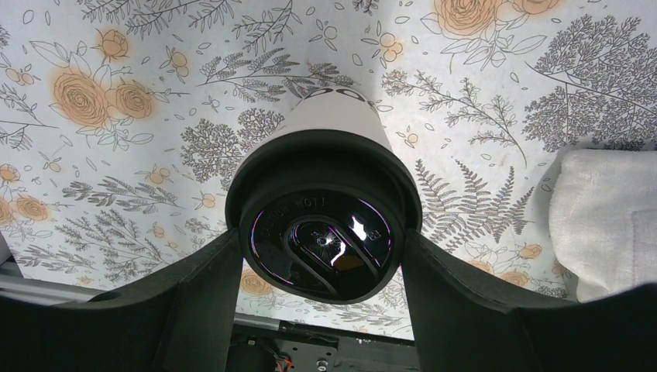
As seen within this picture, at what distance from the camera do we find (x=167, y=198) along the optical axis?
11.64 inches

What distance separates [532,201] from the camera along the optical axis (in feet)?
0.894

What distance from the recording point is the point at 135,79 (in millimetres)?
239

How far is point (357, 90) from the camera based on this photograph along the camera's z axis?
0.233m

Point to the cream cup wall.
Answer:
(338, 118)

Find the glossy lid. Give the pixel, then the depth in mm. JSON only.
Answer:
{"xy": [324, 242], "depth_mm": 138}

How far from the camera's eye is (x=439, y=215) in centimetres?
28.6

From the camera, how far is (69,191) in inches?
11.77

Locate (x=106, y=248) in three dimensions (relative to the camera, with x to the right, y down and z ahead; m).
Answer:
(-0.227, 0.060, 0.335)

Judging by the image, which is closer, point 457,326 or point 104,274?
point 457,326

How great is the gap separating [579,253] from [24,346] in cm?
30.4

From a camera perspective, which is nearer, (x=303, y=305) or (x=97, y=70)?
(x=97, y=70)

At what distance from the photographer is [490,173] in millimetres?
261

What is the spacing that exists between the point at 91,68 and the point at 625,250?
1.302 feet

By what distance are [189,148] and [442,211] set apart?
216 millimetres

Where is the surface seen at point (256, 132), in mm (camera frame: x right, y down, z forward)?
(-57, -44, 255)

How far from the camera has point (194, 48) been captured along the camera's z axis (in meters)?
0.225

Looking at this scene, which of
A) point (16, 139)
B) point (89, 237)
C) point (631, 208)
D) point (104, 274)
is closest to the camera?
point (631, 208)
